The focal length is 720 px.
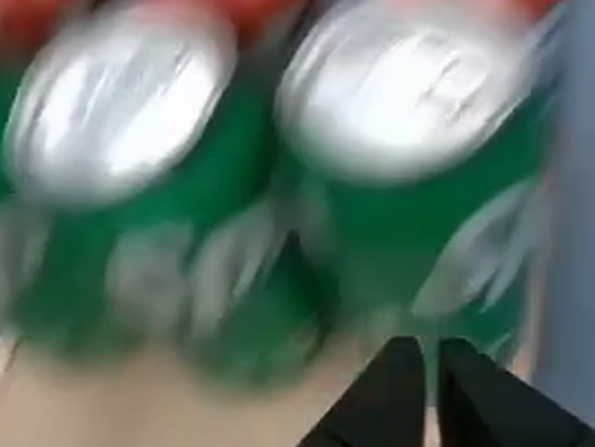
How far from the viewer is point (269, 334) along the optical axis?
0.735 ft

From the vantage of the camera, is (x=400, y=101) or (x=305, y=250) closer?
(x=400, y=101)

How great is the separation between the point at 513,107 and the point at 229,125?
65mm

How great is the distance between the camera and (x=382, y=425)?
74mm

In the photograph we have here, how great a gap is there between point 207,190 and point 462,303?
0.232 feet

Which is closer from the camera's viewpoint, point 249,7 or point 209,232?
point 209,232

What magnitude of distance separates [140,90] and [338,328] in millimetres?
111

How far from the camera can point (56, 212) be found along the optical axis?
18.0 cm

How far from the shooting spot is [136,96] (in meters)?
0.176

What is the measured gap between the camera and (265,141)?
0.178 metres

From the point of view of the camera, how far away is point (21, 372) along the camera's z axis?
0.937 ft

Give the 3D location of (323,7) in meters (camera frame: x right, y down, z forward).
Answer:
(0.008, -0.065, 0.220)

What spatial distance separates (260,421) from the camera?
0.832 ft

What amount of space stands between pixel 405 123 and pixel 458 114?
0.038 feet

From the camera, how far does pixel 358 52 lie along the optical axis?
0.167 meters

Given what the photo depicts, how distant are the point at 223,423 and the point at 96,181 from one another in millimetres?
121

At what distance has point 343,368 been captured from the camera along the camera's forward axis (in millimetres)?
257

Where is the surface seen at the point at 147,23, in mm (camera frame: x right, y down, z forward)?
(-38, -52, 192)

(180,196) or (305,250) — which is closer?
(180,196)

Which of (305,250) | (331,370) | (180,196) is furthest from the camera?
(331,370)

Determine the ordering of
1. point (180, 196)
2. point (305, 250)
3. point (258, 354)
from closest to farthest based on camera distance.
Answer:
1. point (180, 196)
2. point (305, 250)
3. point (258, 354)

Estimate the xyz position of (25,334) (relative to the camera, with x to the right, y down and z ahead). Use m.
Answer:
(-0.090, 0.037, 0.246)
